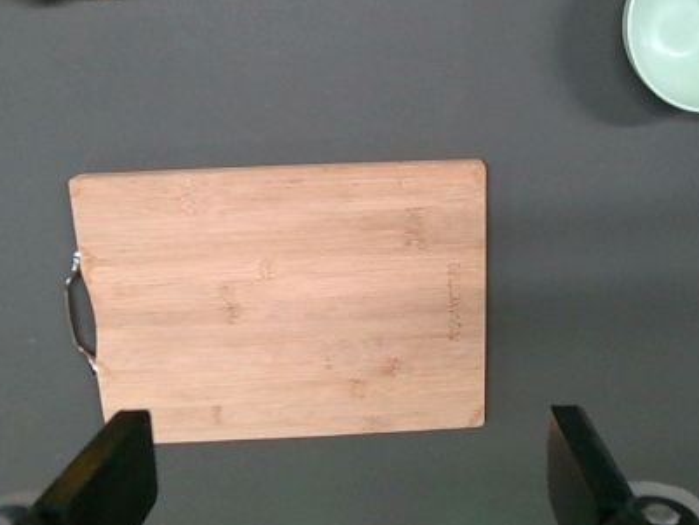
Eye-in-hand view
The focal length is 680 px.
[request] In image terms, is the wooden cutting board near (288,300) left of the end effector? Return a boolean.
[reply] True
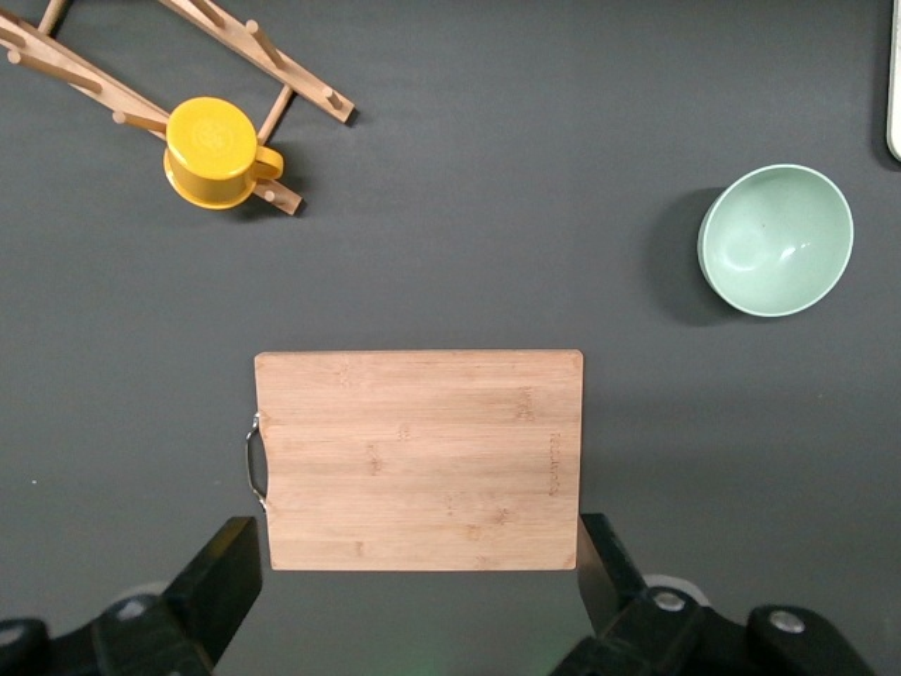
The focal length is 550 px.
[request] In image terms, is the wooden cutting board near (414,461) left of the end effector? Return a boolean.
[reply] True
